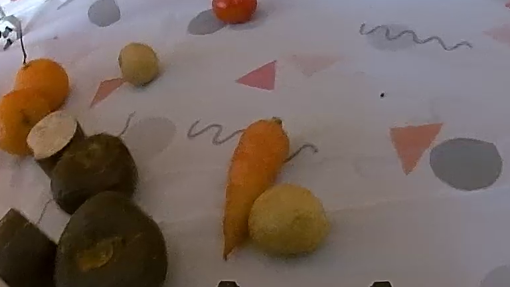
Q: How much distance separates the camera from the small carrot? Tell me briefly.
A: The depth at the small carrot is 16.0 cm.
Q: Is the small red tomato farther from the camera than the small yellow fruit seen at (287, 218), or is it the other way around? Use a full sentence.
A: When the small red tomato and the small yellow fruit seen at (287, 218) are compared by camera distance, the farther is the small red tomato.
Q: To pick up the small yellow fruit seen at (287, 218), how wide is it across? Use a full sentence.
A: From the image, the width of the small yellow fruit seen at (287, 218) is estimated at 2.7 cm.
